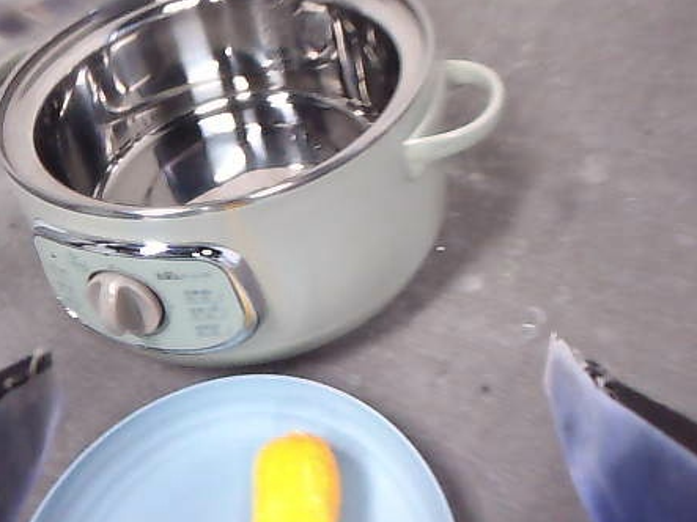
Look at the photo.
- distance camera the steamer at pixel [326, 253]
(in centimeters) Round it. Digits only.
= 34
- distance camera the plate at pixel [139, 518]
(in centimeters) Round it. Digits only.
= 35
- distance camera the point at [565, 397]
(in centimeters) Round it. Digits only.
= 12
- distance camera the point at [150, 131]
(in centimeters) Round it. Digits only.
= 47
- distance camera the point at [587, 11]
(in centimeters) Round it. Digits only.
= 61
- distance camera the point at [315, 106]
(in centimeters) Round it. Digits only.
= 48
